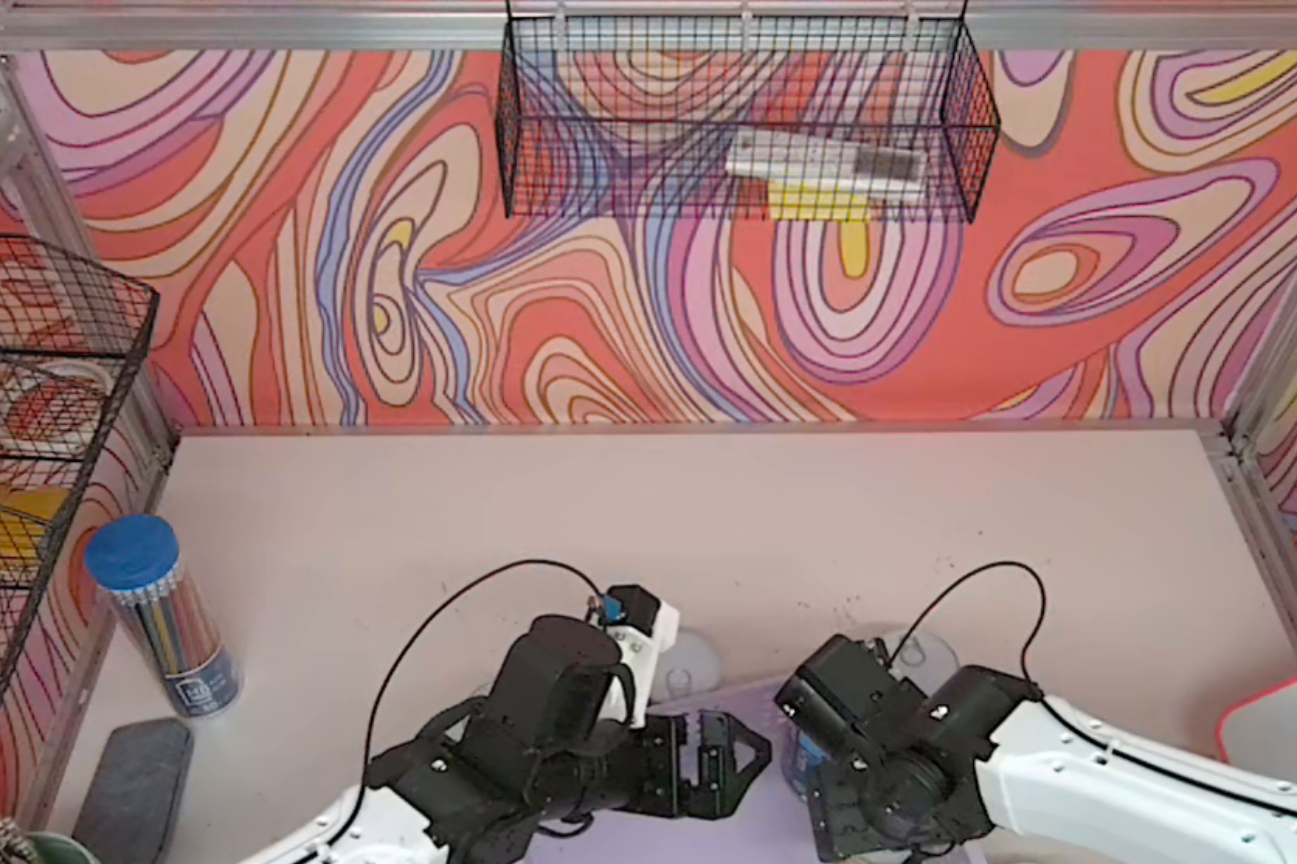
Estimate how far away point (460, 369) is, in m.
1.210
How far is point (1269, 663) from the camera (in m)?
1.066
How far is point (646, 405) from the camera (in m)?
1.250
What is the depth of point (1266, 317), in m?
1.160
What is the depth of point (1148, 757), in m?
0.552
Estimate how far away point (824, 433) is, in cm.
125.4
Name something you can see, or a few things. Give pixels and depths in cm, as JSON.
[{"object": "blue lid pencil tube", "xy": [205, 678], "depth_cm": 97.1}]
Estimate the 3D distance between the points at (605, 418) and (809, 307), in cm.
25.6
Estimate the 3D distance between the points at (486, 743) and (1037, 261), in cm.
77.0
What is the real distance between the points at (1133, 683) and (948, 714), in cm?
48.7
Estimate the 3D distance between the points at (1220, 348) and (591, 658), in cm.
88.1
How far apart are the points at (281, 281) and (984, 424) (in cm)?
75.9
